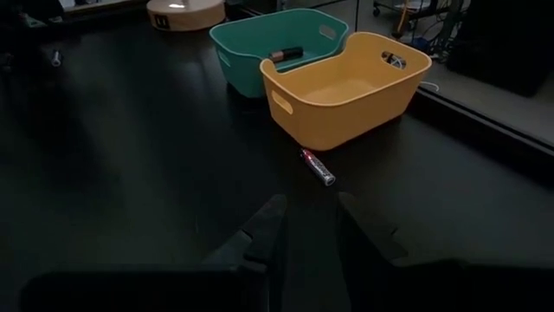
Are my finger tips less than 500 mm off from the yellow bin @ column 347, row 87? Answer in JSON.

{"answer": true}

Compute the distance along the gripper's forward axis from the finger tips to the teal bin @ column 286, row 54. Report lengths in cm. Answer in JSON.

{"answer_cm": 33.2}

